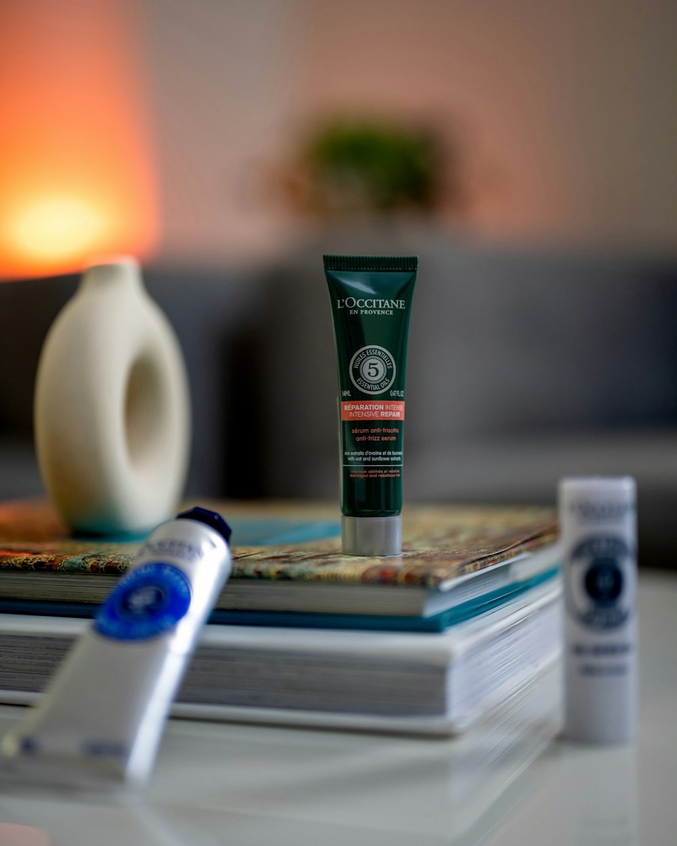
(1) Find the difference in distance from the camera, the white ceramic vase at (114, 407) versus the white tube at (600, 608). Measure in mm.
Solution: 132
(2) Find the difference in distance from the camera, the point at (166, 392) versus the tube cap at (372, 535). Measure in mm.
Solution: 156
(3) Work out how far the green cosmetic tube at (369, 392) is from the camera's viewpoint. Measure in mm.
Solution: 430
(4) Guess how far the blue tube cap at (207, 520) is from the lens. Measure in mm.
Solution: 408
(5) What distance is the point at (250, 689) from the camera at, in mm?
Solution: 413
